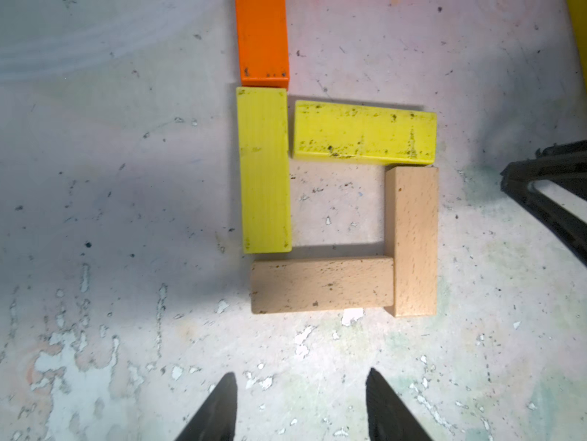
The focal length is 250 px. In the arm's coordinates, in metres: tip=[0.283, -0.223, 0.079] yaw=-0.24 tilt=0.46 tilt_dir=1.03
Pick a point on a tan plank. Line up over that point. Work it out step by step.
Tan plank: pixel (302, 283)
Going straight down, the gripper lands at: (287, 313)
Offset right in the image: about 0.008 m
Offset up in the image: about 0.022 m
Image right, in the arm's axes = (cos(yaw), sin(yaw)) = (cos(-0.24), sin(-0.24)) = (0.971, -0.238)
Image up, in the arm's axes = (-sin(yaw), cos(yaw)) = (0.238, 0.971)
Move = offset right * image right + offset up * image up = 0.008 * (0.971, -0.238) + 0.022 * (0.238, 0.971) = (0.013, 0.019) m
Target = tip + move = (0.283, -0.223) + (0.013, 0.019) = (0.296, -0.204) m
Length of the move = sqrt(0.013^2 + 0.019^2) = 0.023 m
Already lined up (within 0.02 m)? 0.023 >= 0.02, so no
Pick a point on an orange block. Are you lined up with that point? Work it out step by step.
Orange block: pixel (261, 15)
Going straight down, the gripper lands at: (287, 313)
Offset right in the image: about -0.014 m
Offset up in the image: about 0.163 m
Image right, in the arm's axes = (cos(yaw), sin(yaw)) = (cos(-0.24), sin(-0.24)) = (0.971, -0.238)
Image up, in the arm's axes = (-sin(yaw), cos(yaw)) = (0.238, 0.971)
Move = offset right * image right + offset up * image up = -0.014 * (0.971, -0.238) + 0.163 * (0.238, 0.971) = (0.025, 0.162) m
Target = tip + move = (0.283, -0.223) + (0.025, 0.162) = (0.308, -0.061) m
Length of the move = sqrt(0.025^2 + 0.162^2) = 0.164 m
Lined up (within 0.02 m)? 0.164 >= 0.02, so no
